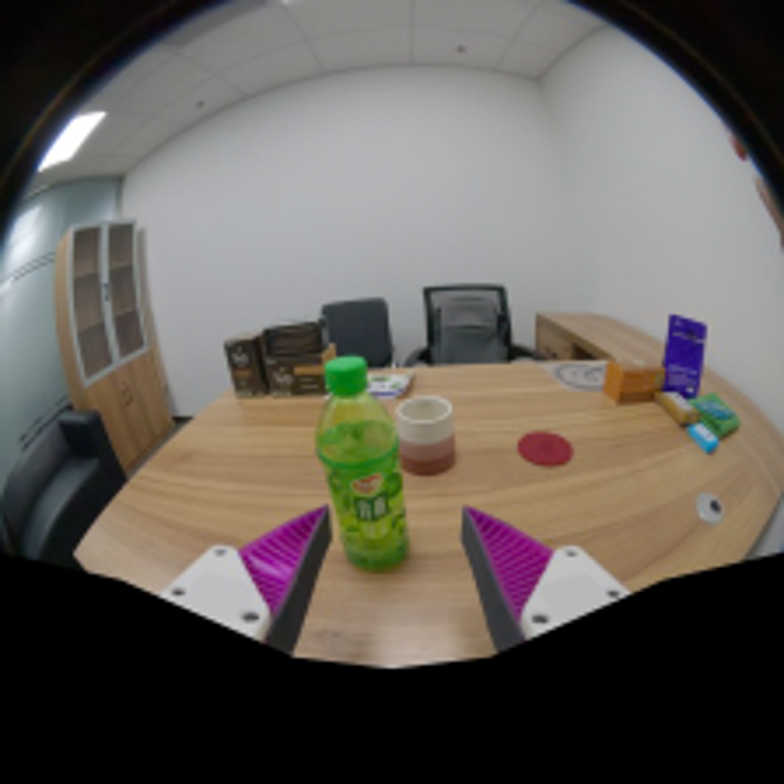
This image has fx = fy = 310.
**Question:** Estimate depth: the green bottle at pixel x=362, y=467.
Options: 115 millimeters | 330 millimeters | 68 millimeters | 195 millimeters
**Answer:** 195 millimeters

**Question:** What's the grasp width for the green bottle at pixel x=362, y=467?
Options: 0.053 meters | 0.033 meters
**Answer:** 0.053 meters

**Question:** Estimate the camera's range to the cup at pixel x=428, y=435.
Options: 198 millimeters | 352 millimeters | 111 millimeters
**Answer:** 352 millimeters

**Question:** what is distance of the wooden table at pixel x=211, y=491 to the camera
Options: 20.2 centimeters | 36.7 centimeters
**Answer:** 36.7 centimeters

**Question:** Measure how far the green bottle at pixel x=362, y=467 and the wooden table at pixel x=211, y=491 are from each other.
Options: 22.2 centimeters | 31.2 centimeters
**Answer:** 31.2 centimeters

